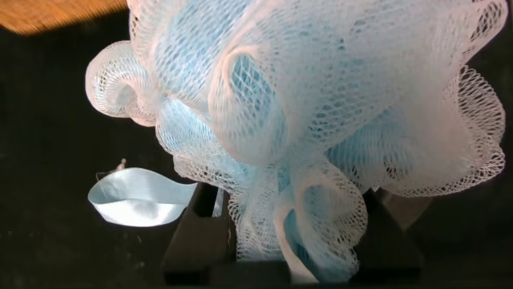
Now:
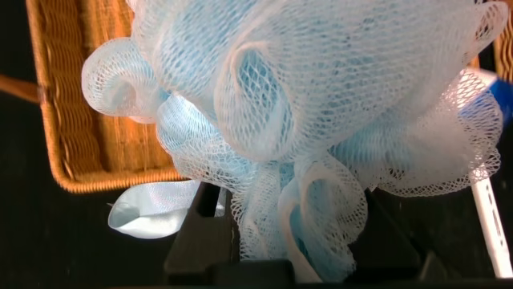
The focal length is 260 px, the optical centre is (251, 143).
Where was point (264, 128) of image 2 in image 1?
moved
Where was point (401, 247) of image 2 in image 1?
on the gripper
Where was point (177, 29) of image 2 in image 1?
moved
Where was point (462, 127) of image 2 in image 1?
moved
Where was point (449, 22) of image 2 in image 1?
moved
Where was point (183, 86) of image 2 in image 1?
moved
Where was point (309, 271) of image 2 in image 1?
moved
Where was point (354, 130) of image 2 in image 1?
moved
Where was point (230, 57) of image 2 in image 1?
moved
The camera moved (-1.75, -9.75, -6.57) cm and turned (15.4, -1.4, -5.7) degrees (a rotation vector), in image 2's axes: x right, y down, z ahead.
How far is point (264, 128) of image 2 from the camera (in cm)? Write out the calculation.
Match in image 1: it moved, so can't triangulate
Depth by eye: about 6.9 cm
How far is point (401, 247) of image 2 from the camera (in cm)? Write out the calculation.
Match in image 1: it moves with the camera, so can't triangulate
Depth by eye: about 6.7 cm
